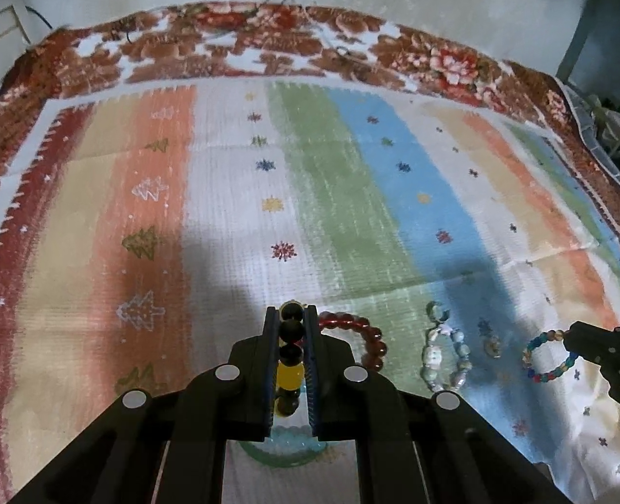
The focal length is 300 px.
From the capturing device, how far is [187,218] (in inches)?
10.89

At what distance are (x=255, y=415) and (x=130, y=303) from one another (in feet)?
0.681

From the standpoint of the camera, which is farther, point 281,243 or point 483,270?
point 483,270

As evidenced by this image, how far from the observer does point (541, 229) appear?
0.388m

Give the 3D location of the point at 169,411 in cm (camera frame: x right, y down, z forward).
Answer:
(-3.5, 4.1, 6.3)

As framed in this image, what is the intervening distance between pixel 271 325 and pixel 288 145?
0.309 metres

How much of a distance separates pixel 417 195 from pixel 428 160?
0.095 meters

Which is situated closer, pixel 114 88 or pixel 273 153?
pixel 273 153

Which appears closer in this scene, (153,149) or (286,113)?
(153,149)

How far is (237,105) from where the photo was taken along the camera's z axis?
40.9 centimetres

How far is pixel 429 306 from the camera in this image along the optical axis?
27.2cm

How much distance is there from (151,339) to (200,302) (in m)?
0.051

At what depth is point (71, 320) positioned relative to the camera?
0.193 meters

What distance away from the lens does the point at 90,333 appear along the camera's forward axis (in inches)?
7.58

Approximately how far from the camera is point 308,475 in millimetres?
169

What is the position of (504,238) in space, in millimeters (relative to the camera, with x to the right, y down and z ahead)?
(269, -17, 350)

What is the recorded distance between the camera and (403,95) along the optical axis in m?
0.556
